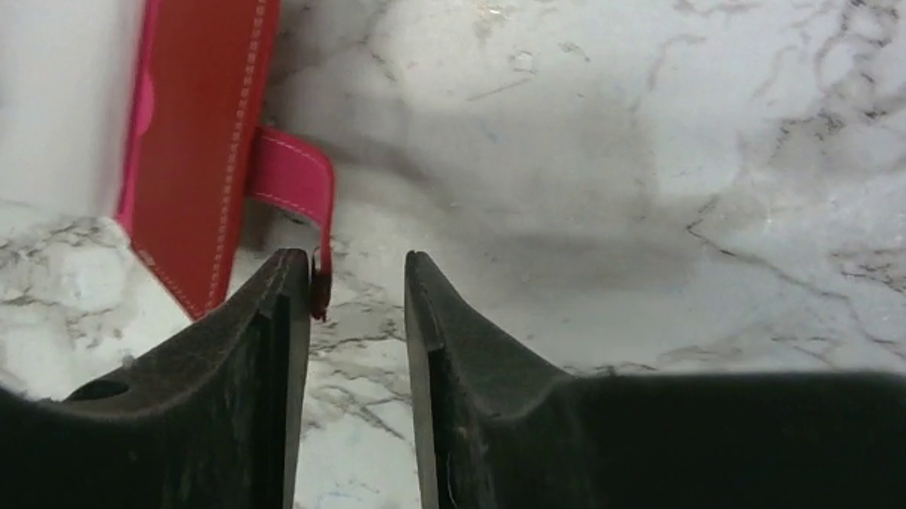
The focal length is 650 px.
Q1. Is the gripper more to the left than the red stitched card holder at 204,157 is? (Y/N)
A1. N

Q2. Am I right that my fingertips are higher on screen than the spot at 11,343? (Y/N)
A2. Y

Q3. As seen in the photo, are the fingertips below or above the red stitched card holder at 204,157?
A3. below

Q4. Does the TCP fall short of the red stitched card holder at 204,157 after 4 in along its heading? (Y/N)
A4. N

